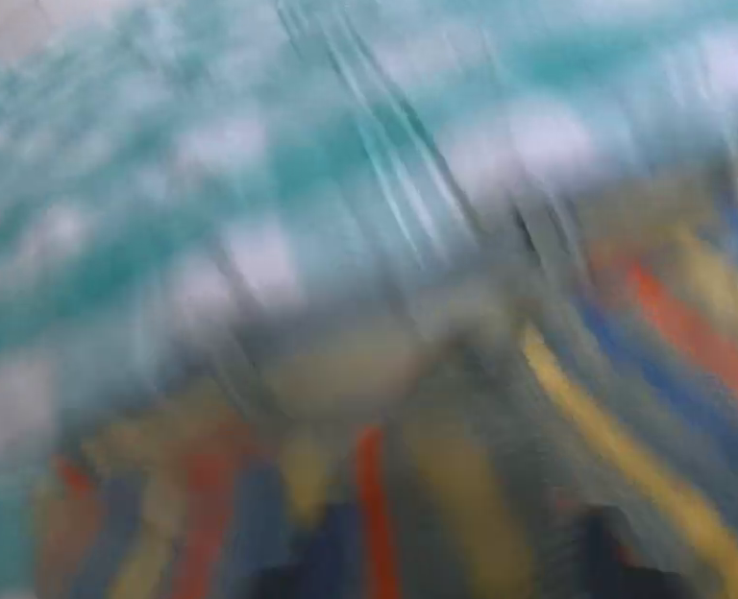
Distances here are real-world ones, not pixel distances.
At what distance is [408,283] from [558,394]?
9.7cm

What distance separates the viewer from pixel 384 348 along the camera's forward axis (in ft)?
0.84

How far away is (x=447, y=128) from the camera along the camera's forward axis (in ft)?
1.16

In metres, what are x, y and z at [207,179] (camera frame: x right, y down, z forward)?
(-0.119, -0.088, 0.418)

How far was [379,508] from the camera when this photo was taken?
20.1 centimetres

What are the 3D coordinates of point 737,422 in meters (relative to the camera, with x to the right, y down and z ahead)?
(0.124, 0.040, 0.170)

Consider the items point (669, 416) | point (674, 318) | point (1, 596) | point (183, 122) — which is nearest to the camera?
point (669, 416)

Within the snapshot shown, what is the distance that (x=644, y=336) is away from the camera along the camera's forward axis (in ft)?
0.68

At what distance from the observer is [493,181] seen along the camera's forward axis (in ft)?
1.00

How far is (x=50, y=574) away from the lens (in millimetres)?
236

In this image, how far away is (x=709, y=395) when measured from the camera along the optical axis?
181 millimetres

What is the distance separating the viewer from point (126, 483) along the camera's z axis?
0.26m

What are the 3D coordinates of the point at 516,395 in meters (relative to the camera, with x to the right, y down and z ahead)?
(0.055, 0.036, 0.214)

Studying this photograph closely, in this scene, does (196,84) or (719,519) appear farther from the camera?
(196,84)

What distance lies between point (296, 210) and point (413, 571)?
229mm

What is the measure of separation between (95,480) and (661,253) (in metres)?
0.29

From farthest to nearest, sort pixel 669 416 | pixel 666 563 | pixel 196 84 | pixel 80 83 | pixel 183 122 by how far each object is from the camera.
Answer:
pixel 80 83, pixel 196 84, pixel 183 122, pixel 669 416, pixel 666 563

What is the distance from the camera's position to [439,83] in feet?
1.29

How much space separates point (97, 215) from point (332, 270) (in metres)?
0.26

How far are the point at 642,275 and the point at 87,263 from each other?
370 millimetres

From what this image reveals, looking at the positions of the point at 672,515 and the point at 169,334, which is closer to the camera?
the point at 672,515

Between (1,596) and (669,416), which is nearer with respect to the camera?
(669,416)

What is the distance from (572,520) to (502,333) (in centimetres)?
8.7
